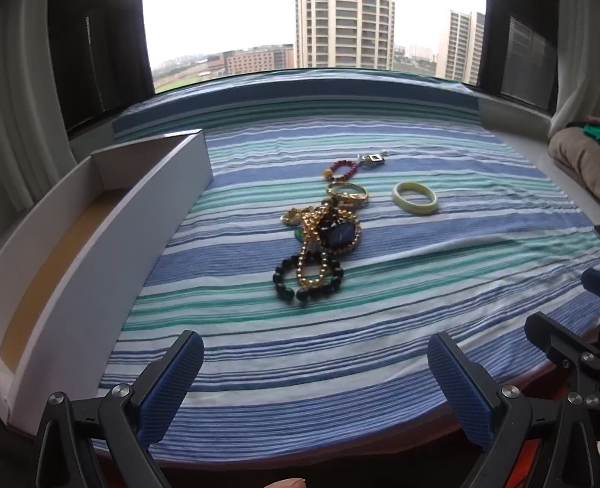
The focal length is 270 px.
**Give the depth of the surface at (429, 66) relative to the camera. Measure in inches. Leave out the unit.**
31.0

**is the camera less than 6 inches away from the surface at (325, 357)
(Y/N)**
N

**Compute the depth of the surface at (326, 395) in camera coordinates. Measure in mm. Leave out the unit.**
203

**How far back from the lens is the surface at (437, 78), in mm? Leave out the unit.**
767

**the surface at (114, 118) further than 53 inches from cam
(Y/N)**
N

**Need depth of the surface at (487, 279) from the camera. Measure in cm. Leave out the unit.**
27.9

